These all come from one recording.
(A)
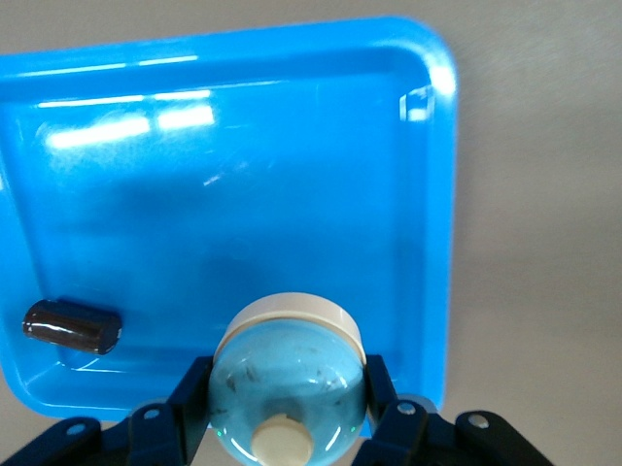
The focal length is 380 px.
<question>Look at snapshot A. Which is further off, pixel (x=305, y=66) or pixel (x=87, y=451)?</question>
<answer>Pixel (x=305, y=66)</answer>
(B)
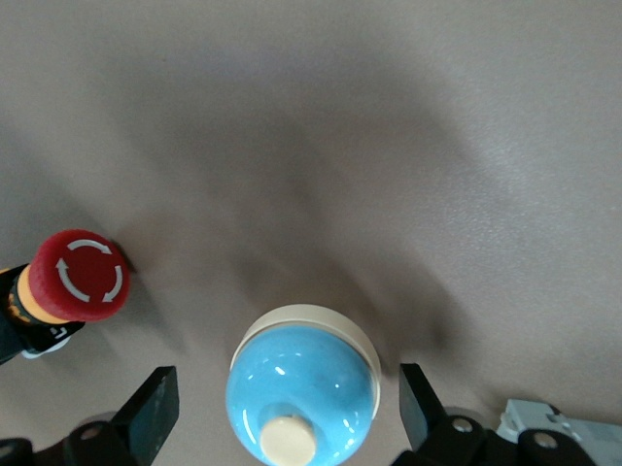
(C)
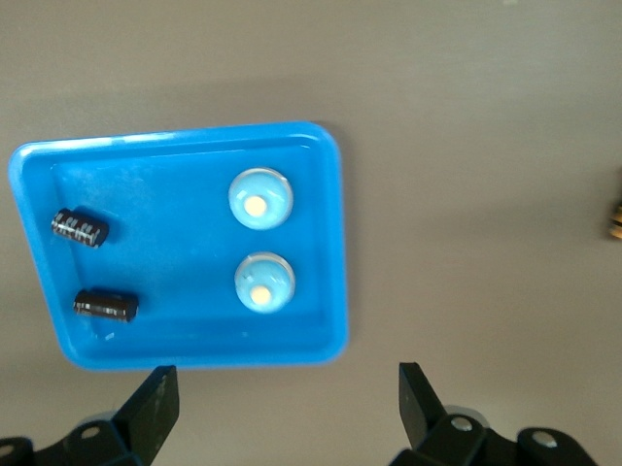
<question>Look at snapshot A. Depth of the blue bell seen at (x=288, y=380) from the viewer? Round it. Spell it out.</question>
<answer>Five inches</answer>
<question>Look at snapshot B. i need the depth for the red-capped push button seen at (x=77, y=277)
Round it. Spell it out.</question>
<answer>Six inches</answer>
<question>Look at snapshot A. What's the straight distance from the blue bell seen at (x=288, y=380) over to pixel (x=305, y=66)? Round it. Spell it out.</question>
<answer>Seven inches</answer>
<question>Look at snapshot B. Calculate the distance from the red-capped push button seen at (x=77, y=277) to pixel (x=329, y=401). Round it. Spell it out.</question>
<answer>Four inches</answer>
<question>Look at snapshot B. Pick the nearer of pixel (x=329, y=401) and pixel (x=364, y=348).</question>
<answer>Pixel (x=329, y=401)</answer>
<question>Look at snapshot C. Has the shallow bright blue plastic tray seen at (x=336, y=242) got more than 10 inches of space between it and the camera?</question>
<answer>Yes</answer>
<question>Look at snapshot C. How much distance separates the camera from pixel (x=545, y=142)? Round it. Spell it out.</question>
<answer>Fifteen inches</answer>
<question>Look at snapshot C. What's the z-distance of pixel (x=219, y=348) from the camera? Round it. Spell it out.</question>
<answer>Eighteen inches</answer>
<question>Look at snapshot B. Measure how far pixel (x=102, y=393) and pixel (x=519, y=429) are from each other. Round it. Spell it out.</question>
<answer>Seven inches</answer>
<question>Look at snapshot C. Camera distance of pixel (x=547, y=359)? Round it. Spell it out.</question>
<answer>Eighteen inches</answer>
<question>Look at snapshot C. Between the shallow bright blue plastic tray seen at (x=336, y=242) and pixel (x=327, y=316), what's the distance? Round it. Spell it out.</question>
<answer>Four inches</answer>
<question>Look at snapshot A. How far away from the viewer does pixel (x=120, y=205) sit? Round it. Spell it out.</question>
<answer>Eleven inches</answer>
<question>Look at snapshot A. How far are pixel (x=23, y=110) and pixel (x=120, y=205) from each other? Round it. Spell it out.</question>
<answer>Four inches</answer>
